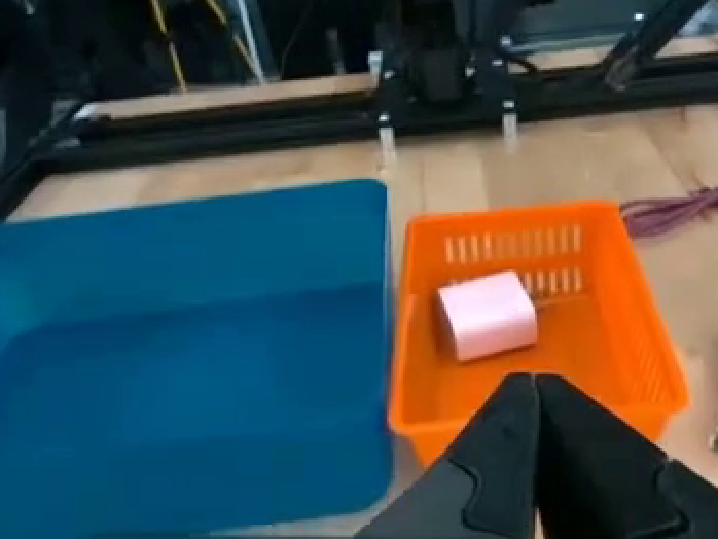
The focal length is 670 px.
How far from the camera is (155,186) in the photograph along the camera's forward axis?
0.590 metres

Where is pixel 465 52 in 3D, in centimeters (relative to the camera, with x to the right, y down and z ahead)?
(9.2, -18.4, 56.4)

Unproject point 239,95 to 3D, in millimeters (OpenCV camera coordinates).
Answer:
(-118, -179, 722)

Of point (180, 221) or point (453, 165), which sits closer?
point (180, 221)

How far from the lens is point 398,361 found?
27.7cm

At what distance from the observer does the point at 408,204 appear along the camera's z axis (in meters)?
0.493

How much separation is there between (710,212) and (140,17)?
2125mm

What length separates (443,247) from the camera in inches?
14.35

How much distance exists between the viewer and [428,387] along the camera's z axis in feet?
1.049

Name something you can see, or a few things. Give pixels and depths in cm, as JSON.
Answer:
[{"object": "pink square", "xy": [484, 309], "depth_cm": 33.4}, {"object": "orange bin", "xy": [605, 358], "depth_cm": 32.1}]

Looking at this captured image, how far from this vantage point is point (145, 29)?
2.218 m

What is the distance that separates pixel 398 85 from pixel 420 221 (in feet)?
0.915

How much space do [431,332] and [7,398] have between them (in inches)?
9.18

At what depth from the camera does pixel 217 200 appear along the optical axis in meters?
0.398

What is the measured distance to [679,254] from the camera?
386 mm

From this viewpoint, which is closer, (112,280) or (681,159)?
(112,280)

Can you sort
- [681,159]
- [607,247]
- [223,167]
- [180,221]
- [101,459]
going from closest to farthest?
[101,459] → [607,247] → [180,221] → [681,159] → [223,167]

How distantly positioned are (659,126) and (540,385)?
0.503m
